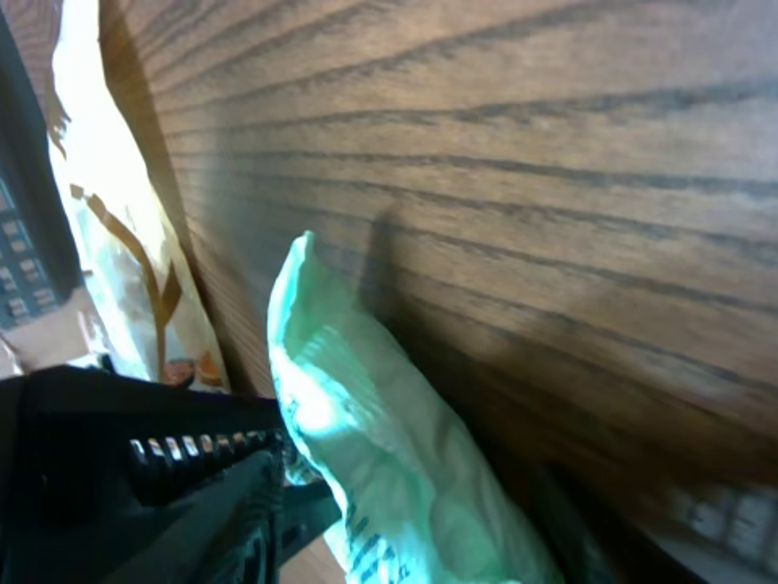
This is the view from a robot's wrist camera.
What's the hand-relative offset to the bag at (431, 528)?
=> 0.2 centimetres right, 0.2 centimetres down and 0.8 centimetres back in the gripper frame.
